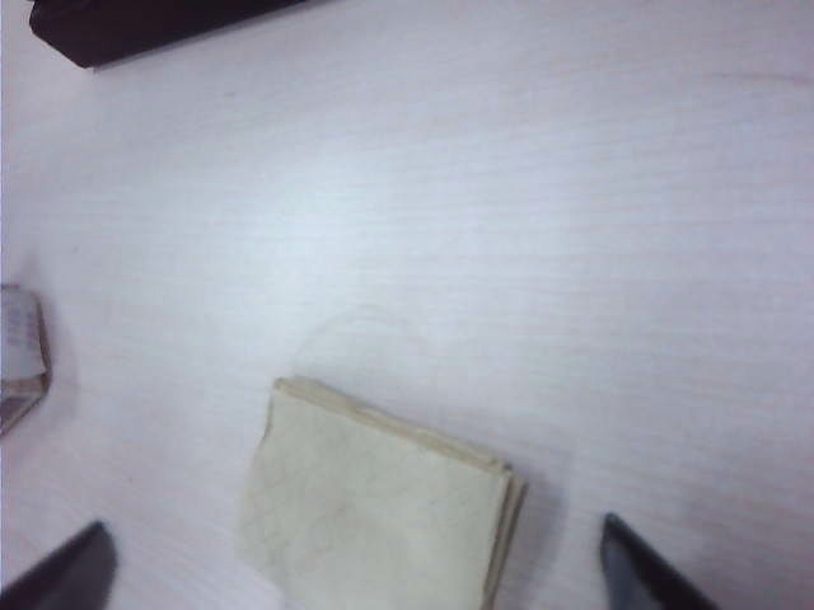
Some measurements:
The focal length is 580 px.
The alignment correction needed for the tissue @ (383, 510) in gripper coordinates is 0.001 m to the right and 0.031 m down.
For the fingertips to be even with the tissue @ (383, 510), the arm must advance 1 inch.
